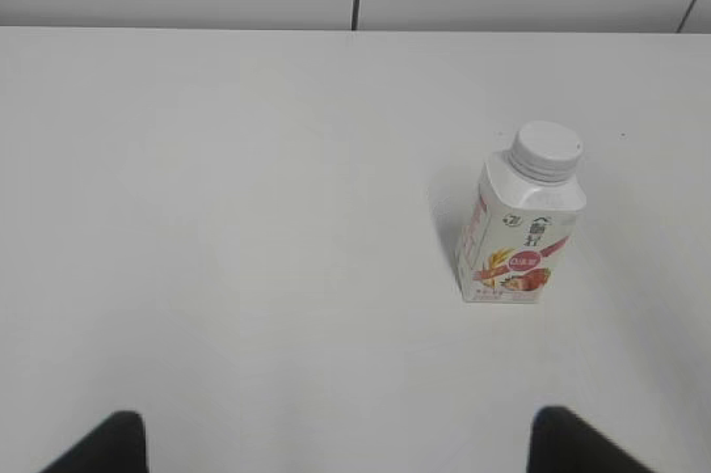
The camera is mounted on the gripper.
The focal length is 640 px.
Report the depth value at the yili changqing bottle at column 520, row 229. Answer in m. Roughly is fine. Somewhere near 0.40 m.
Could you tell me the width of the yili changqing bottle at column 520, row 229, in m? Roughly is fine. Probably around 0.06 m.
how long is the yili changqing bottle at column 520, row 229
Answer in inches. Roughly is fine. Roughly 5 in at its longest.
